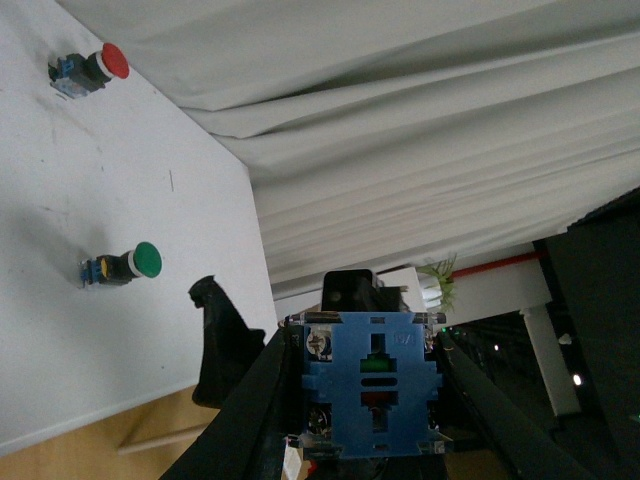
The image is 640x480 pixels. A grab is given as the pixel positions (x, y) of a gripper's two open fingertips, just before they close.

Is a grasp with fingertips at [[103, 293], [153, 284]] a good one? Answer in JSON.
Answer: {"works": false, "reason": "slips"}

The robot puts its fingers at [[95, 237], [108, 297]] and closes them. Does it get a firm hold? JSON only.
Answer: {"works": false, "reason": "misses"}

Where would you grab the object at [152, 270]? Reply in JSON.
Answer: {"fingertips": [[117, 238], [133, 293]]}

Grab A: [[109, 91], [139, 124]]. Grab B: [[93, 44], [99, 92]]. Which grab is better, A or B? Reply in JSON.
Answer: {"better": "B", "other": "finger_hits_object"}

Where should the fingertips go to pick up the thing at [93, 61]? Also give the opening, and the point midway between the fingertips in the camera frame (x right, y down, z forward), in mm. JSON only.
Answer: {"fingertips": [[80, 40], [111, 94]], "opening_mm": 59, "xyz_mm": [-250, -197, 439]}

